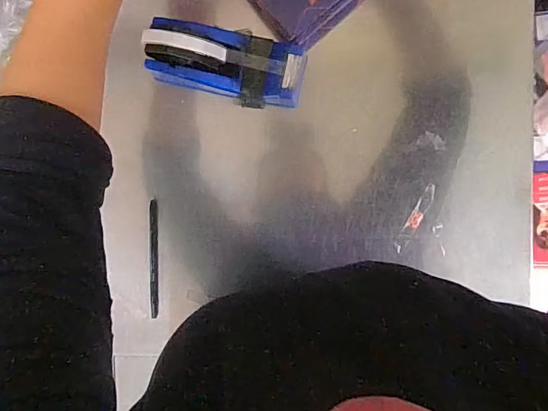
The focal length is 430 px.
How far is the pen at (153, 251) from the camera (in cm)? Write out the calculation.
Edges: (153, 199), (154, 318)
Real span across the line of sight ≈ 13.9 cm
Span in pixels = √((154 - 153)² + (318 - 199)²) = 119 px
Depth = focal length · real span / span in pixels = 430 · 13.9 / 119 = 50.2 cm
